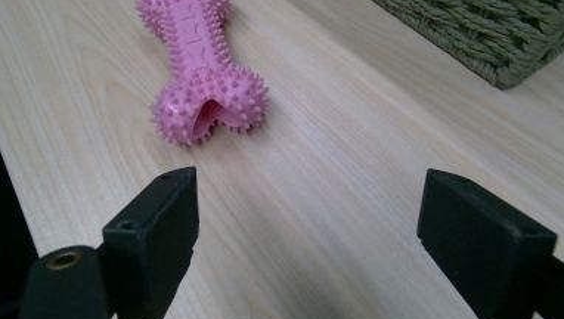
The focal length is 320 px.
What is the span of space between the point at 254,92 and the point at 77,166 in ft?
0.343

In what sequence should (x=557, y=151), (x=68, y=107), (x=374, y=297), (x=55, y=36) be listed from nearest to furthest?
(x=374, y=297)
(x=557, y=151)
(x=68, y=107)
(x=55, y=36)

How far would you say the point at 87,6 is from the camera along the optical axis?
0.774ft

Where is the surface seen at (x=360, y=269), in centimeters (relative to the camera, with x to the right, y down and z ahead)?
(3.4, 4.7, 13.7)

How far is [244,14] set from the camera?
221 mm

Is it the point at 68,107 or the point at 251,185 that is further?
the point at 68,107

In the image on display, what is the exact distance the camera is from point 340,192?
0.154 metres

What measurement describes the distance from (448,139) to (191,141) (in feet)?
0.426

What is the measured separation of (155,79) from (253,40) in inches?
2.60

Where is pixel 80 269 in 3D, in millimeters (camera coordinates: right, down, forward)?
(-38, 21, 59)

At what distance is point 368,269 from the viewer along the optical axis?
0.449ft

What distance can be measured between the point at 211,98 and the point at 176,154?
0.126 feet

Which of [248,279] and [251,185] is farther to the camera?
[251,185]

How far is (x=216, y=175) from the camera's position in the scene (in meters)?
0.162

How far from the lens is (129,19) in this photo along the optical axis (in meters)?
0.225

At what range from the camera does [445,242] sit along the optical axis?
0.086 metres

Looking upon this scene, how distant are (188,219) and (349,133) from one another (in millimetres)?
107

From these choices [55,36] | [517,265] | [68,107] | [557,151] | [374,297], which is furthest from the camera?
[55,36]

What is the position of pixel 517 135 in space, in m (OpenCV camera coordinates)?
(0.119, -0.012, 0.163)

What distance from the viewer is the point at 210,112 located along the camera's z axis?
0.544 feet

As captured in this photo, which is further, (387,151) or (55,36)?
(55,36)

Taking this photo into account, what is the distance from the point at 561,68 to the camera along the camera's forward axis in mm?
181

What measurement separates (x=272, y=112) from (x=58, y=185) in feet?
0.392
